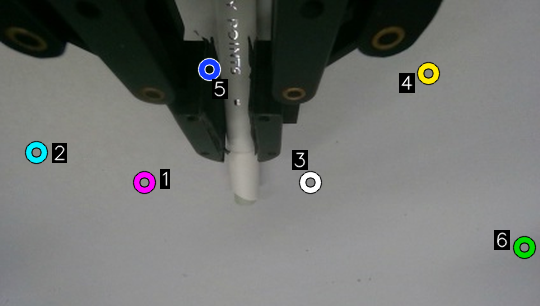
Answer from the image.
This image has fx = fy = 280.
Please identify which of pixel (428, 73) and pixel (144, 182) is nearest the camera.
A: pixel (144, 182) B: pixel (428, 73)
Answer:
B
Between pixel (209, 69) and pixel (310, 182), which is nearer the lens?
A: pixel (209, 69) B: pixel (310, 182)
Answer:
A
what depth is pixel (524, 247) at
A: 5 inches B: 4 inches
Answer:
A
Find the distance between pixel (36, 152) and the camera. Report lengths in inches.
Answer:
5 inches.
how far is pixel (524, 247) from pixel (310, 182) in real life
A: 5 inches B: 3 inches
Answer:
A
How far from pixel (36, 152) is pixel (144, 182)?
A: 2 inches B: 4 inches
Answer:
A
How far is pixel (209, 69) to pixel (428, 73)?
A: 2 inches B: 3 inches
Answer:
B
